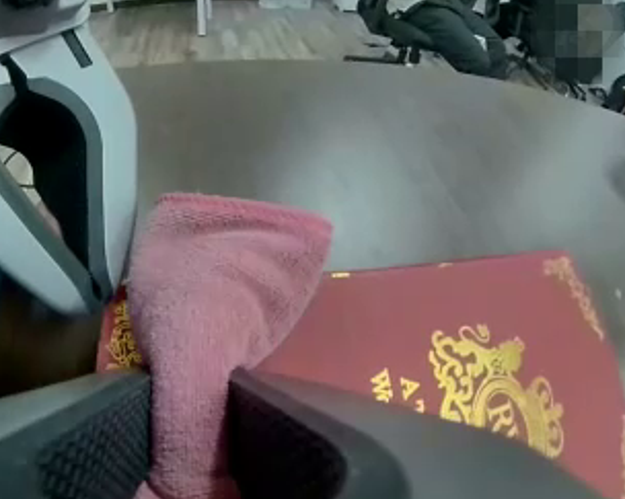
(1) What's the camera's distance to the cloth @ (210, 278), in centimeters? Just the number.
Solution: 10.7
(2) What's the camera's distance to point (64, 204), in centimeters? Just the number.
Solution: 9.3
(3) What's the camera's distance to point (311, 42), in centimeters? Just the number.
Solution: 203.3
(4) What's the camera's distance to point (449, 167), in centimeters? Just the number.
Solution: 29.5
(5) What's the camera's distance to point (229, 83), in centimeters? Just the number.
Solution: 29.8
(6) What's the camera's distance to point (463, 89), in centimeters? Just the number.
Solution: 40.6
